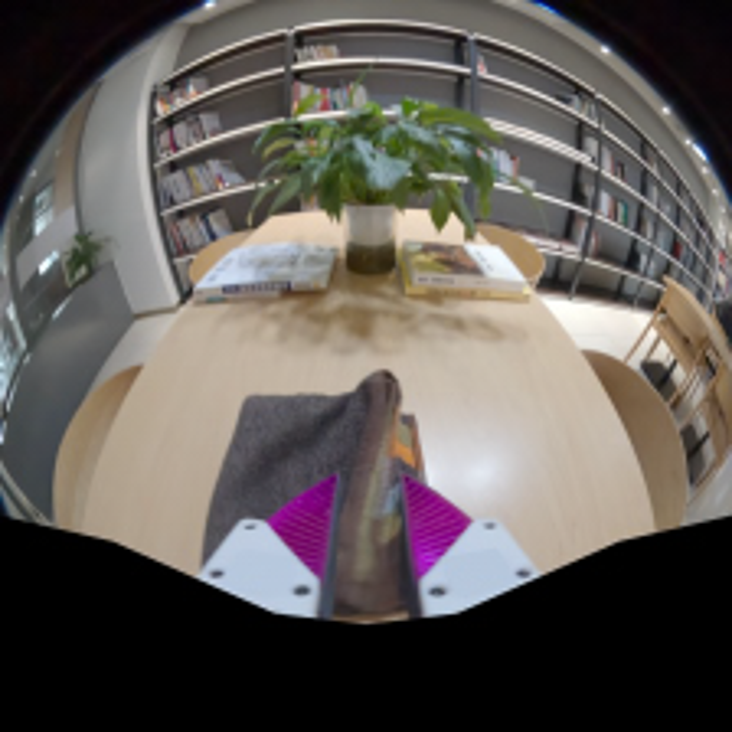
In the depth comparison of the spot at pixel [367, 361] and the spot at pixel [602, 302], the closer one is the spot at pixel [367, 361].
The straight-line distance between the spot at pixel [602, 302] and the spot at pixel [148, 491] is 121.0in.
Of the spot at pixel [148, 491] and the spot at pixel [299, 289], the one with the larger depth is the spot at pixel [299, 289].
